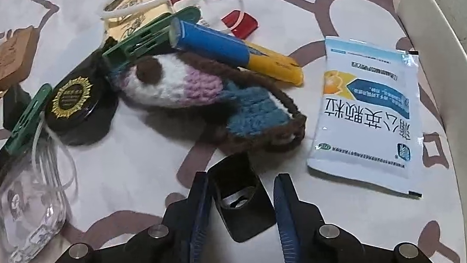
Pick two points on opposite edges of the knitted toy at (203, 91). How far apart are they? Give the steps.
Real size: about 8.1 cm
Opposite edges: (141, 58), (299, 142)
Size in pixels = sqrt((299 - 141)^2 + (142 - 58)^2) = 179 px
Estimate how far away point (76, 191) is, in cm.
12.5
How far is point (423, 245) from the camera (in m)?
0.102
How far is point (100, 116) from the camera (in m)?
0.141
